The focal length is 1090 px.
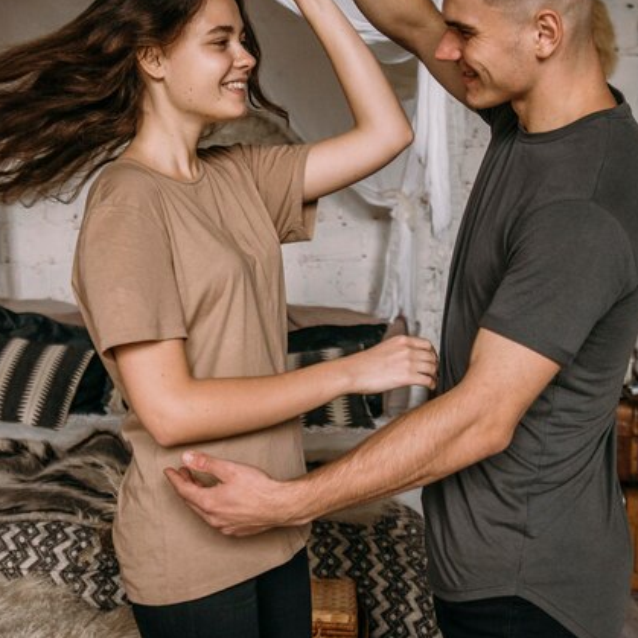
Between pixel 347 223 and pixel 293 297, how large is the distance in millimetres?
413

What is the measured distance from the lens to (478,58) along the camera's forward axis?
1587 mm

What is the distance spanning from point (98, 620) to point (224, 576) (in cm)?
118

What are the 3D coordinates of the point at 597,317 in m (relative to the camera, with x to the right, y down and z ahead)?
(0.36, 0.00, 1.41)

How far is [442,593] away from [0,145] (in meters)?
1.03

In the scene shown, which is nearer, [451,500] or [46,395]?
[451,500]

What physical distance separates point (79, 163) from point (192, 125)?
0.73ft

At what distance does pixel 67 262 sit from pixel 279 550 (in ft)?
11.2

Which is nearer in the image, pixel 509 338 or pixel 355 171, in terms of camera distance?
pixel 509 338

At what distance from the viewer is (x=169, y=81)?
1.68 m

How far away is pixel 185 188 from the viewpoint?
164cm

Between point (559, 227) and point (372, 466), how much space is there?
1.32 feet

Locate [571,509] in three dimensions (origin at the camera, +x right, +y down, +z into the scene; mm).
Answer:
(363, 273, 1571)

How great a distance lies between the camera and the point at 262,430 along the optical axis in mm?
1616

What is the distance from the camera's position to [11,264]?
16.0ft

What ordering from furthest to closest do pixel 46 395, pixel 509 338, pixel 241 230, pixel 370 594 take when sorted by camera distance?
pixel 46 395, pixel 370 594, pixel 241 230, pixel 509 338

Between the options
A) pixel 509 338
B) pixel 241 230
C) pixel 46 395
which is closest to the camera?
pixel 509 338

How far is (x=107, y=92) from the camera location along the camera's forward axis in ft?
5.51

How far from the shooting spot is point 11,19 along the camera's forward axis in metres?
4.63

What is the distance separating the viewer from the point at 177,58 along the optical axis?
5.48ft

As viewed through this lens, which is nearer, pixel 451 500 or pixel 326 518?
pixel 451 500

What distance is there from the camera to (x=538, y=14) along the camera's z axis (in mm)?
1527

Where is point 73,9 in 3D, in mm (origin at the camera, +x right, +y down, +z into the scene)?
(-1027, -1295, 4538)
